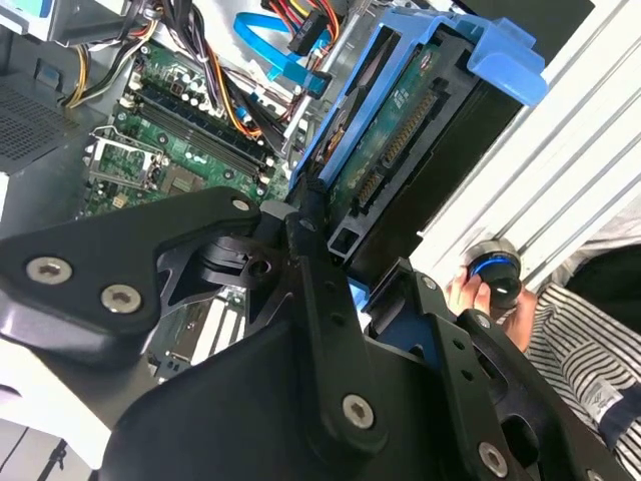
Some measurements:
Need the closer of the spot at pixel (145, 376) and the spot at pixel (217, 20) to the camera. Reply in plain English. Weighing the spot at pixel (145, 376) against the spot at pixel (217, 20) for camera distance, the nearer is the spot at pixel (145, 376).
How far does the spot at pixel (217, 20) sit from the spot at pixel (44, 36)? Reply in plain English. The Euclidean distance from the spot at pixel (44, 36) to the spot at pixel (217, 20) measures 17.3 centimetres.
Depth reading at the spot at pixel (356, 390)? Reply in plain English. The depth of the spot at pixel (356, 390) is 6.6 centimetres.
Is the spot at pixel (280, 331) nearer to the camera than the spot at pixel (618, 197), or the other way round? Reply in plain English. In this photo, of the spot at pixel (618, 197) and the spot at pixel (280, 331), the one closer to the camera is the spot at pixel (280, 331).
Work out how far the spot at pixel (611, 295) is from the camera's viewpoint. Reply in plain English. Along the camera's viewing axis, the spot at pixel (611, 295) is 79.2 centimetres out.
